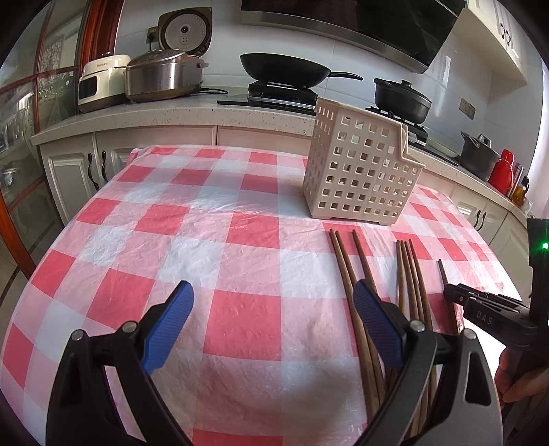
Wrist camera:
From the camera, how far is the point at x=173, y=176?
31.8 centimeters

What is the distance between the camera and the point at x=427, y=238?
28.4 centimeters

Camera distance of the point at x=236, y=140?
45.0 centimeters

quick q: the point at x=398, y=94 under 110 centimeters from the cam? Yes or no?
yes

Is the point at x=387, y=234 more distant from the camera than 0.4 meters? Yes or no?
no

